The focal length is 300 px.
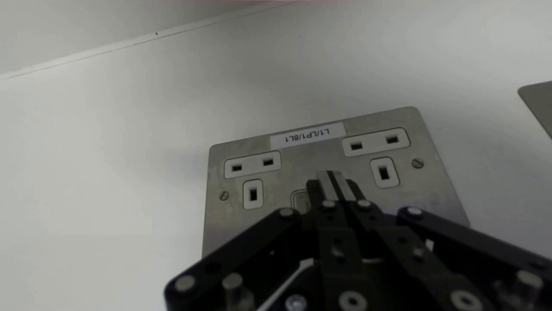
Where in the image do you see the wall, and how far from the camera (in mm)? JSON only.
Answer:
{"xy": [129, 172], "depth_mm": 224}

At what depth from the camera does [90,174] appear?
0.23m

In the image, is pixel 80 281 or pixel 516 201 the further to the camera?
pixel 80 281

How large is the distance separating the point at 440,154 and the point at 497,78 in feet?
0.23

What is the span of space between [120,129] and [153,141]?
0.134ft

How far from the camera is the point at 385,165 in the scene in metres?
0.18

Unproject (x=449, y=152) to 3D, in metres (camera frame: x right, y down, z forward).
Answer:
(0.104, -0.002, 0.173)

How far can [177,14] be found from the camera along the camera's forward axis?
0.30 m

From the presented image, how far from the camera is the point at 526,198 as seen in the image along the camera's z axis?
0.15 meters

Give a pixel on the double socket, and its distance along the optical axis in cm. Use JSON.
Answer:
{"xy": [297, 161], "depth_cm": 19.3}

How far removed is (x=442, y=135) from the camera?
0.18 metres

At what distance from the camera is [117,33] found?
312 mm

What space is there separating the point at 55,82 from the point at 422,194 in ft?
1.21

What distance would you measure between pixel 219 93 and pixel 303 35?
9.2 centimetres

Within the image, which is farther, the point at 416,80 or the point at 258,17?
the point at 258,17

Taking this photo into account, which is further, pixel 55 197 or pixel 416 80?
pixel 55 197

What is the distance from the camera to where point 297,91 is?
228 mm

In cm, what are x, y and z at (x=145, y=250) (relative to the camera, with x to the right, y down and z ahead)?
(-7.9, 6.0, 18.6)

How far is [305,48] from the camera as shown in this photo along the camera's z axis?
0.828 ft
